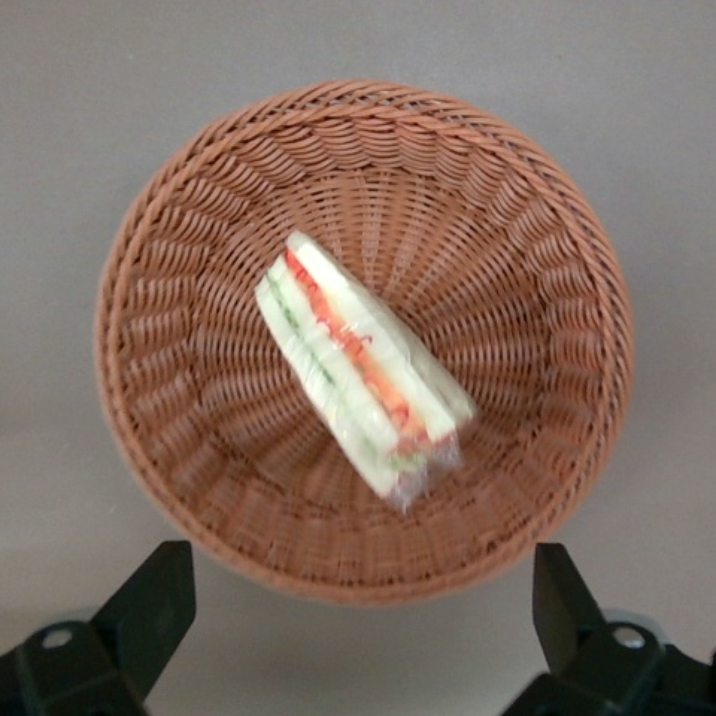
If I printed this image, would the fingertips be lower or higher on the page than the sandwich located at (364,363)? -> In the image, the fingertips appear lower than the sandwich located at (364,363).
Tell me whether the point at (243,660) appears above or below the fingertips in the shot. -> In the shot, the point at (243,660) is below the fingertips.
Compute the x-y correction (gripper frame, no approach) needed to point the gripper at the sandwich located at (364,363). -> You'd move 0.9 cm to the left and 3.5 cm up.
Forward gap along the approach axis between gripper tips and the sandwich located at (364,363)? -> That'd be 11.3 cm.
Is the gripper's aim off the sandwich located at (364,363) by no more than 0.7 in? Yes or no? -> No
